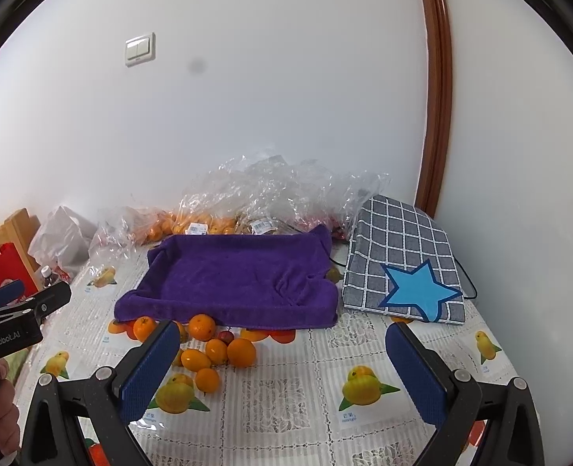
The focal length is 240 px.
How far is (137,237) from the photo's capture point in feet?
1.660

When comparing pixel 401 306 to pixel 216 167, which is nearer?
pixel 401 306

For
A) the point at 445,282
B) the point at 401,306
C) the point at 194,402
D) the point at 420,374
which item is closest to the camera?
the point at 420,374

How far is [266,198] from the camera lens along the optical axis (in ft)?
1.899

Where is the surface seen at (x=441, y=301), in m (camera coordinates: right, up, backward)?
(0.276, -0.116, -0.352)

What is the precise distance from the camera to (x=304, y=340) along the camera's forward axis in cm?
33.0

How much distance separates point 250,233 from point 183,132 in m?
0.327

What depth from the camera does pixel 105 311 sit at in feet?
1.142

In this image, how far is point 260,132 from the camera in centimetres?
58.0

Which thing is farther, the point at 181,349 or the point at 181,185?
the point at 181,185

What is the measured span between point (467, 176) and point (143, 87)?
0.875m

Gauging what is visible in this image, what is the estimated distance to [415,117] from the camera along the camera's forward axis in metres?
0.573

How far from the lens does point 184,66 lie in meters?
0.468

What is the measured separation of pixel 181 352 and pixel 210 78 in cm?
59.6

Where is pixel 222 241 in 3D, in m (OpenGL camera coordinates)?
(-0.141, -0.017, -0.517)

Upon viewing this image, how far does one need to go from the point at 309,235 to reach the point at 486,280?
17.62 inches

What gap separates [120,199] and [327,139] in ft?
2.074

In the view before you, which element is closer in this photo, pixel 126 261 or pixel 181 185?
pixel 126 261

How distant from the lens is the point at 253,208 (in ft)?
1.910

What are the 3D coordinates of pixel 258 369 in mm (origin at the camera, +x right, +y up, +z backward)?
(-37, -182, -286)

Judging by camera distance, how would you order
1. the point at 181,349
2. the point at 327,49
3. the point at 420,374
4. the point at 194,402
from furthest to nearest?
the point at 327,49
the point at 181,349
the point at 194,402
the point at 420,374

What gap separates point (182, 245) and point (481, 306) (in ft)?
2.389

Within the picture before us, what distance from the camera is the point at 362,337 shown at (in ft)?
1.081
